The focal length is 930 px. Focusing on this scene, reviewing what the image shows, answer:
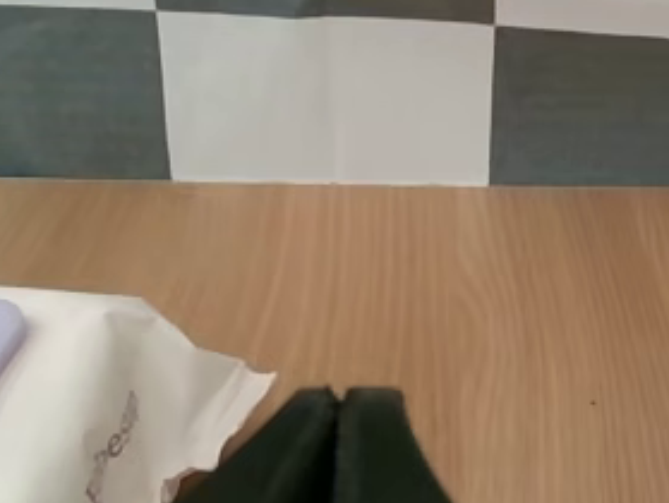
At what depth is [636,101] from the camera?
1.372 ft

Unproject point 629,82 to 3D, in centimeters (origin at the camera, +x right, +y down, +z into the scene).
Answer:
(13.6, -7.8, 41.2)

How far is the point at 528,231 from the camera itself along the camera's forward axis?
1.383ft

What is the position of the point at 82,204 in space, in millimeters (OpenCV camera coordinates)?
(-117, -23, 456)

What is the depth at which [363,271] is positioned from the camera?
0.401m

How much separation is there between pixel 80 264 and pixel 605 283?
0.734ft

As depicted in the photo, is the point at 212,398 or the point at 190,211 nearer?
the point at 212,398

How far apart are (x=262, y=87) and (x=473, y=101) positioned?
0.100 m

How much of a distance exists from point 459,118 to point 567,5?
3.06 inches

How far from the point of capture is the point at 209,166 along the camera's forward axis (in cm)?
46.6

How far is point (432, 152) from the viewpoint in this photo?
450 mm

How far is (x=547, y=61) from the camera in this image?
0.412 metres

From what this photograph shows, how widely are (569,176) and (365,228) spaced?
0.349 feet

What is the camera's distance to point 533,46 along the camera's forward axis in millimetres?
409

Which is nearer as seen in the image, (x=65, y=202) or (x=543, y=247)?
(x=543, y=247)

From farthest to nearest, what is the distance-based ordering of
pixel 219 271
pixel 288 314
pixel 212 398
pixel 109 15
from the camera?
1. pixel 109 15
2. pixel 219 271
3. pixel 288 314
4. pixel 212 398

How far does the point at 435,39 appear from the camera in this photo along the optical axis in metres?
0.416

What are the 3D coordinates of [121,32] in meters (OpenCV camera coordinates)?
(-0.098, -0.102, 0.439)

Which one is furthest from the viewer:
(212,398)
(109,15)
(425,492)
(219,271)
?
(109,15)

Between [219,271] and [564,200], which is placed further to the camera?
[564,200]

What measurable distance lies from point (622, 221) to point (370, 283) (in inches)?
4.92

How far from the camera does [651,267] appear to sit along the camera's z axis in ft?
1.290

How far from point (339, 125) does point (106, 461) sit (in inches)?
9.50
